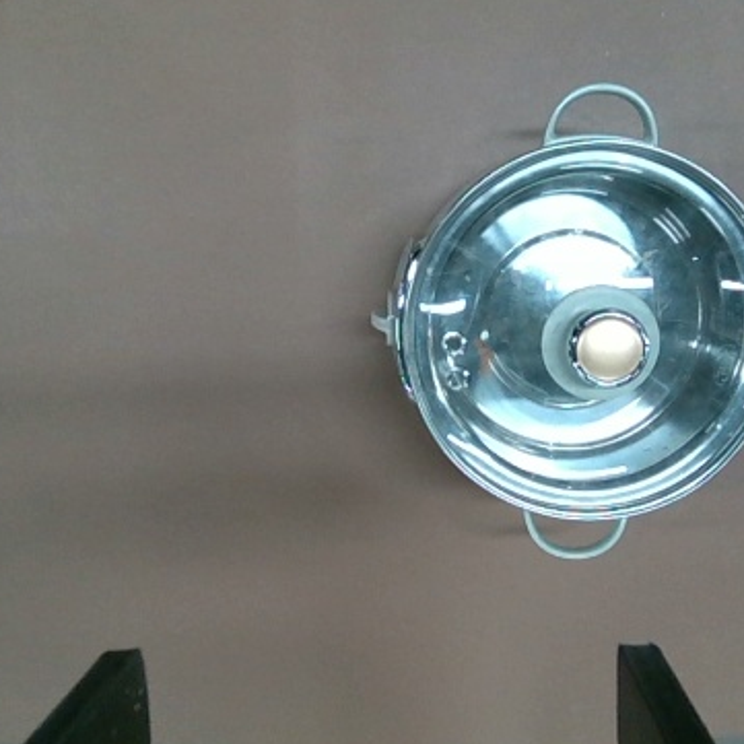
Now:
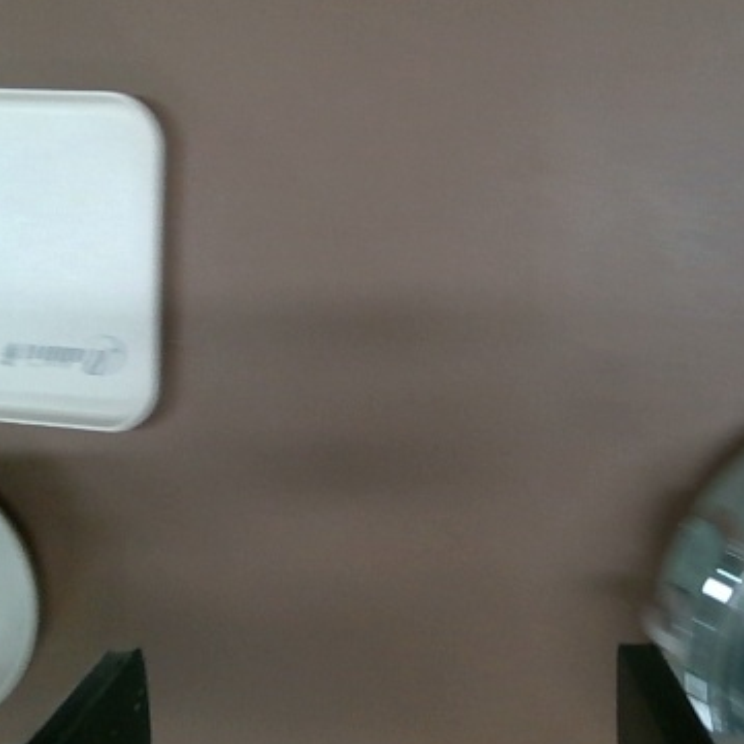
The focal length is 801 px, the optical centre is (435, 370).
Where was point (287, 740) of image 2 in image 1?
[111, 482]
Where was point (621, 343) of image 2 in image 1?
[356, 122]
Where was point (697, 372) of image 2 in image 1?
[417, 142]
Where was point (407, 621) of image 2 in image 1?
[203, 368]
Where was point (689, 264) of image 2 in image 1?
[404, 55]
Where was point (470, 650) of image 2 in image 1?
[256, 388]
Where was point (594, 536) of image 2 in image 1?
[348, 283]
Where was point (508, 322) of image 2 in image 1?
[265, 109]
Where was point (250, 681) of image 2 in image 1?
[75, 433]
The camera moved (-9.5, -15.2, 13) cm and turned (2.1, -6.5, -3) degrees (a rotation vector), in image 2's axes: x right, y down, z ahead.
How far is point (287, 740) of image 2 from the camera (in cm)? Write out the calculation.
Same point in image 1: (111, 482)
Lens distortion: small
Without the rotation = (111, 482) rotated by (-2.1, 6.5, 3) degrees = (205, 493)
Shift in y = 493 - 740 = -247 px
Pixels from centre = 493 - 370 = 123 px
Depth = (focal length * move down - pixels from centre * move ahead) / shift = (801 * (-15.2) - 123 * 13) / (-247) = (-12175.2 - 1599) / (-247) = -13774.2 / (-247) = 55.8 cm
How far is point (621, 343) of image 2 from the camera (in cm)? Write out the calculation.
Same point in image 1: (356, 122)
Lens distortion: small
Without the rotation = (356, 122) rotated by (-2.1, 6.5, 3) degrees = (460, 153)
Shift in y = 153 - 343 = -190 px
Pixels from centre = 153 - 370 = -217 px
Depth = (focal length * move down - pixels from centre * move ahead) / shift = (801 * (-15.2) - (-217) * 13) / (-190) = (-12175.2 - (-2821)) / (-190) = -9354.2 / (-190) = 49.2 cm
